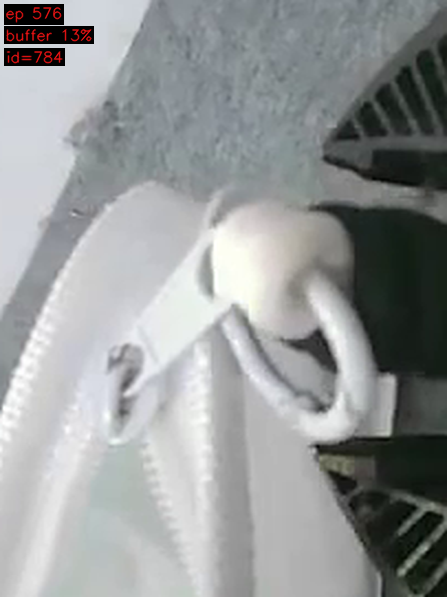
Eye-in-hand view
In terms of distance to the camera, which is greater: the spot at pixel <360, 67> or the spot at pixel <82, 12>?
spot at pixel <82, 12>
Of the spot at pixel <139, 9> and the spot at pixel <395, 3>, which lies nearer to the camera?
spot at pixel <395, 3>
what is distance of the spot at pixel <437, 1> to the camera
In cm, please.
29.9
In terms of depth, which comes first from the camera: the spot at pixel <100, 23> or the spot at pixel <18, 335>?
spot at pixel <100, 23>
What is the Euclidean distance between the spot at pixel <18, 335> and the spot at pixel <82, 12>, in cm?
17.4
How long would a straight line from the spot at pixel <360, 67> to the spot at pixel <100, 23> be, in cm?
15.5
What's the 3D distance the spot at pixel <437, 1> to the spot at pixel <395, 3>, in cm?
1.7
